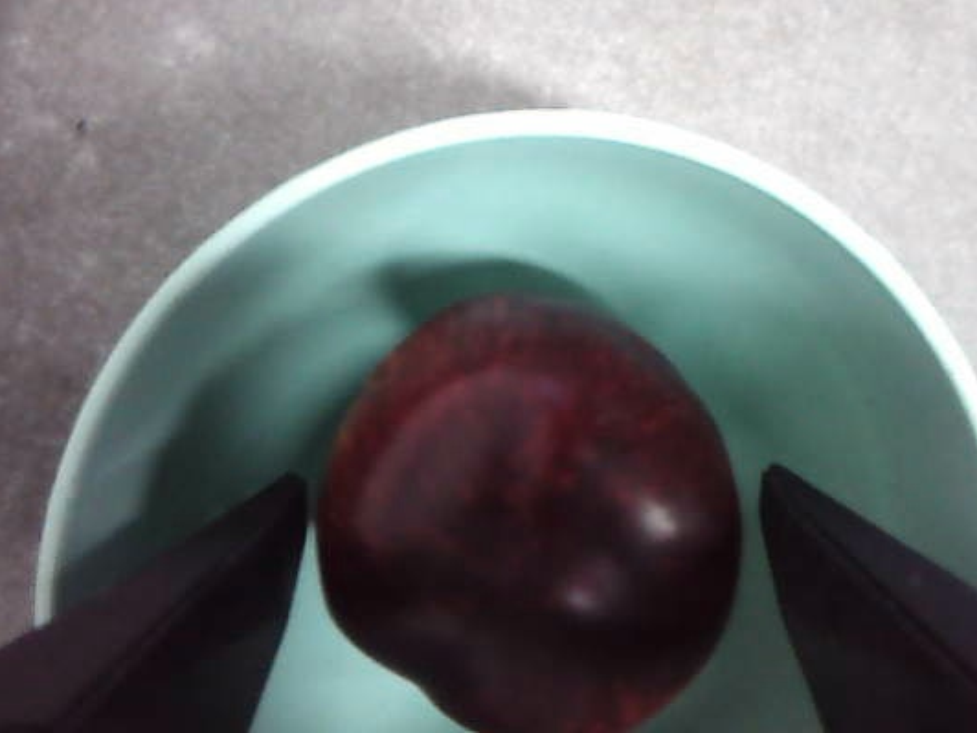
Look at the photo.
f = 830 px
<question>vertical offset, wrist-cam image, gripper line to the pale green bowl at (542, 129)
In cm, please. Positive means up.</question>
<answer>+5.3</answer>
<question>Depth reading at the pale green bowl at (542, 129)? In cm, please.</question>
<answer>10.5</answer>
<question>Work out how far the gripper fingertips are from the dark maroon plum at (524, 520). In cm, please.</question>
<answer>2.6</answer>
